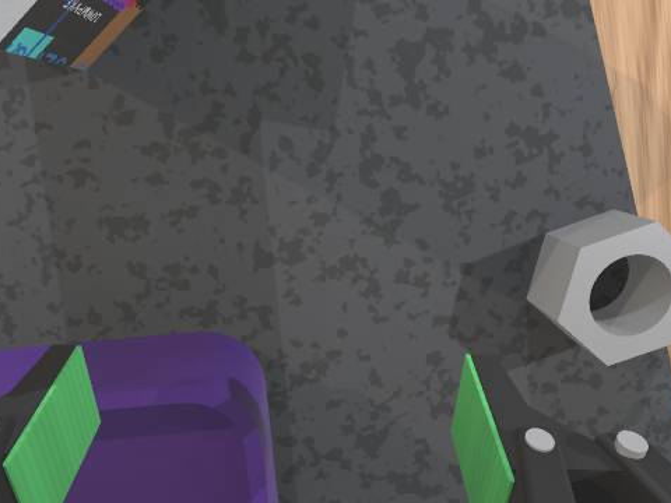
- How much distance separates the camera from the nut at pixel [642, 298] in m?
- 0.172 meters
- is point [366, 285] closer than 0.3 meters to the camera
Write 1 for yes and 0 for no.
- 1
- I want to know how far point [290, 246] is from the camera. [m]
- 0.166 meters
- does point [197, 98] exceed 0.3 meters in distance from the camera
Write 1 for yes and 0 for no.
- 0
